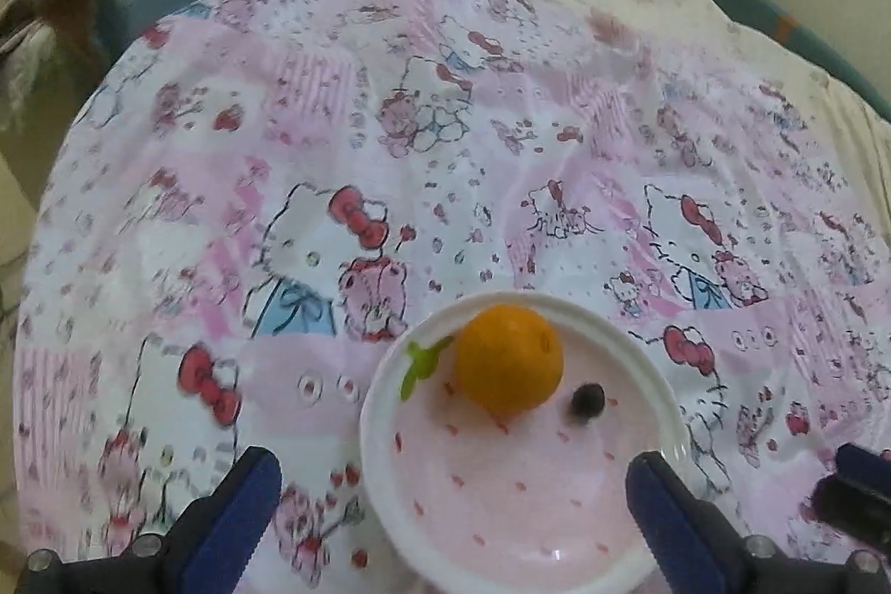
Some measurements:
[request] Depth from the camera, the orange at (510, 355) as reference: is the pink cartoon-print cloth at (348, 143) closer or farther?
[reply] farther
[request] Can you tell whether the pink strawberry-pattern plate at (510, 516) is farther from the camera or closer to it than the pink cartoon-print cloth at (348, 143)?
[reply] closer
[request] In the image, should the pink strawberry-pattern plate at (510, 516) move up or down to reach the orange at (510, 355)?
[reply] up
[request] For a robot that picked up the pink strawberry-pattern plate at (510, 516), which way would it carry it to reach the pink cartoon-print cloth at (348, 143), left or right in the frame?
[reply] left
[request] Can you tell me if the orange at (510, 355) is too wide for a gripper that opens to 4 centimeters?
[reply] yes
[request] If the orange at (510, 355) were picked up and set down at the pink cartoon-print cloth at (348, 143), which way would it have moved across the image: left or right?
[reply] left
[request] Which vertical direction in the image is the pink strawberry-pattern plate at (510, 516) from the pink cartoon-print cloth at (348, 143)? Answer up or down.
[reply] down
